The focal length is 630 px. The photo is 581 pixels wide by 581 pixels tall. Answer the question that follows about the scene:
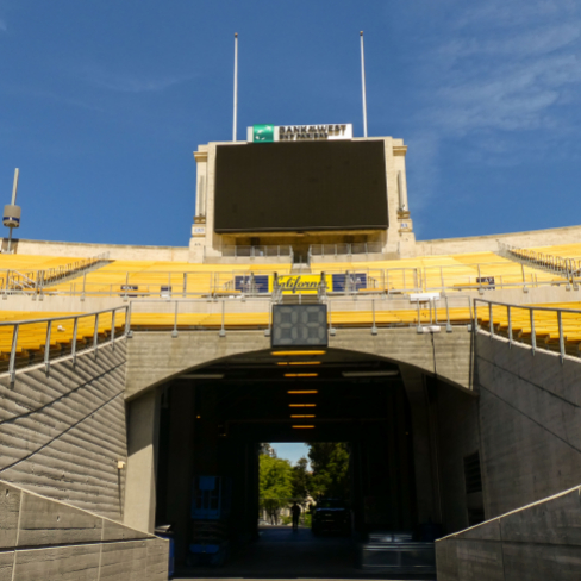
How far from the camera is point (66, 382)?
12989 millimetres

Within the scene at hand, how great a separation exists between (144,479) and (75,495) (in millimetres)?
3973

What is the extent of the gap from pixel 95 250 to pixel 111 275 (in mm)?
11843

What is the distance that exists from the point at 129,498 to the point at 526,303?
16319 mm

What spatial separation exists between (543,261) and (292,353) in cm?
2509

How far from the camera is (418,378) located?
2100 cm

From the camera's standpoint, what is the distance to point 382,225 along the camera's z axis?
41134mm

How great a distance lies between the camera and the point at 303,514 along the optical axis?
78.9 metres

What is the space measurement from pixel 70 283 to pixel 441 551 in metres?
23.4

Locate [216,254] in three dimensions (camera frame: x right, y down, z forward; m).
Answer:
(-5.08, -2.48, 43.12)

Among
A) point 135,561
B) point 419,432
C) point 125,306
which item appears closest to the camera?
point 135,561

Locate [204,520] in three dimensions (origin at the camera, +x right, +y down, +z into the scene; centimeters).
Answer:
(-297, 791, 2161)

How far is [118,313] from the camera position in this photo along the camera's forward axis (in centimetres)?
1861

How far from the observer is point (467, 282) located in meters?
30.8

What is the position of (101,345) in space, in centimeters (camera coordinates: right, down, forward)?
(-470, 138, 1569)

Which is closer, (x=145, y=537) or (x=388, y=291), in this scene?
(x=145, y=537)

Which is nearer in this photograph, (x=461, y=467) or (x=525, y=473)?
(x=525, y=473)

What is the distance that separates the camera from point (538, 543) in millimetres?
6874

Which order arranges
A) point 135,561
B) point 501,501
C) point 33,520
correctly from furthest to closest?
1. point 501,501
2. point 135,561
3. point 33,520

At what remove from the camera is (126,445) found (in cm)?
1768

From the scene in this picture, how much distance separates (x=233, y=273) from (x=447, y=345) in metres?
15.2

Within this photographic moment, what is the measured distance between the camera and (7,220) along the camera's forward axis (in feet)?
149
